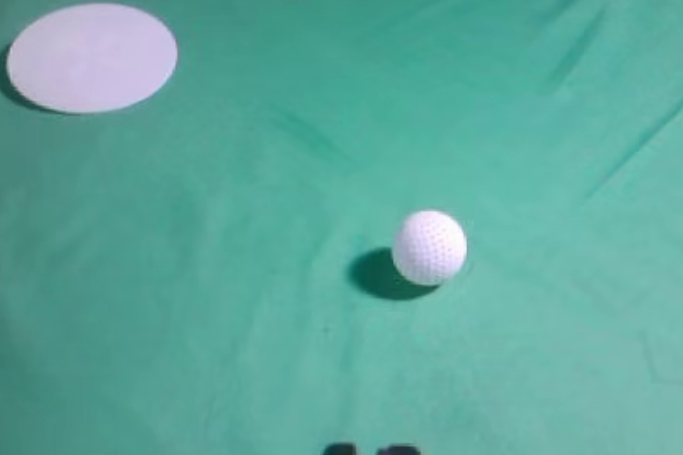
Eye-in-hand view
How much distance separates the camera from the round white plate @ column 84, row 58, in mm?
640 mm
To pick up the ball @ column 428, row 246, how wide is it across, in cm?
3.9 cm
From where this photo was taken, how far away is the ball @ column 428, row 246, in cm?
43.9 cm
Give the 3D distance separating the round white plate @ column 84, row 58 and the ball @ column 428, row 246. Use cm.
35.1 cm
